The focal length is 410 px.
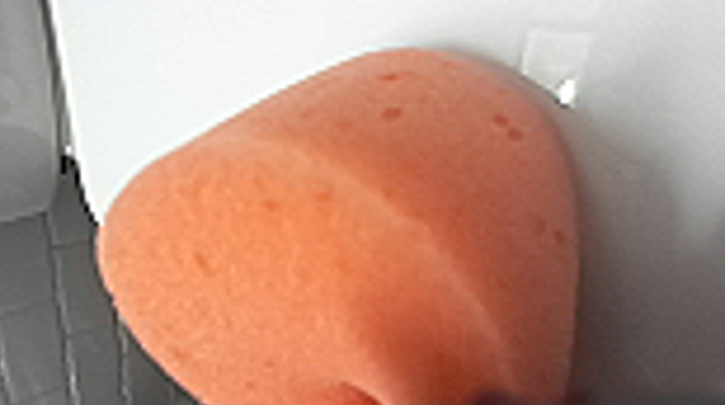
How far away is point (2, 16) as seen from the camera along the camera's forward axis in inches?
14.03

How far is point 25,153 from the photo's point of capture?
40.5 cm

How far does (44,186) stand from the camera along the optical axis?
43.8 cm

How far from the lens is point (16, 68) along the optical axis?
37.4 cm

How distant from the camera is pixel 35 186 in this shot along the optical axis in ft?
1.413

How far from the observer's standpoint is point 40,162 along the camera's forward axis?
1.380 ft
